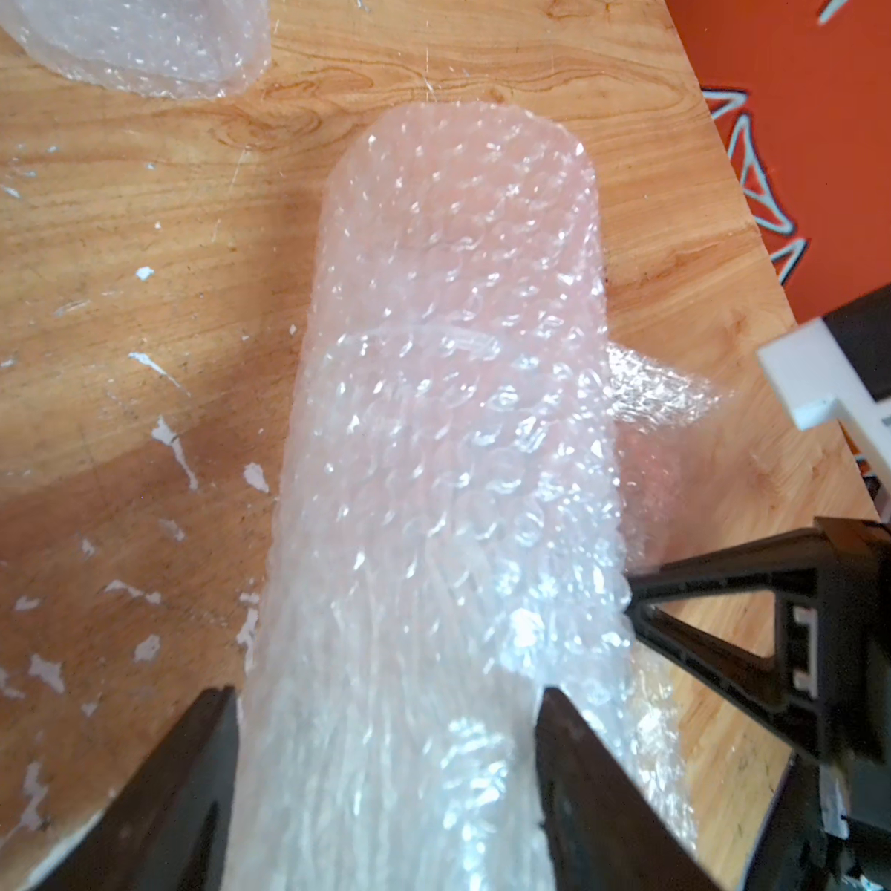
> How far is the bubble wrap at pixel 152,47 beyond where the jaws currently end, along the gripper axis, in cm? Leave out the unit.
13.7
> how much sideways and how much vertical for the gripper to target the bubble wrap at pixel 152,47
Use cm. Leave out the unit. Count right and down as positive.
-7.6, -12.0
